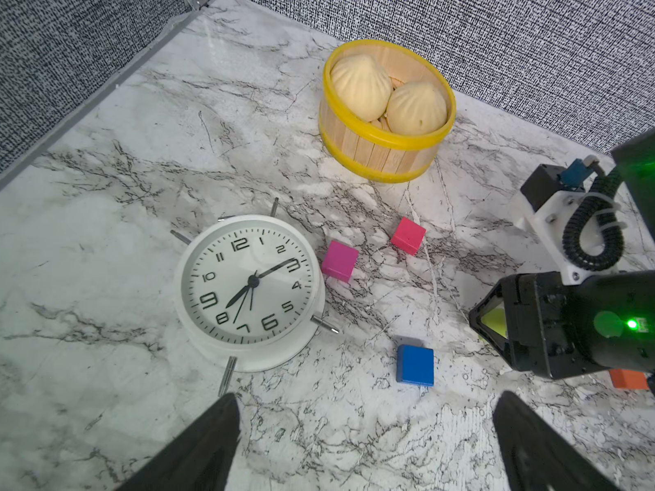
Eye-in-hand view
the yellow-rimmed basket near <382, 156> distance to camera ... 12.1 in.
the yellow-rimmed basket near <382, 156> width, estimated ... 5.7 in.
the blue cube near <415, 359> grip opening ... 1.3 in.
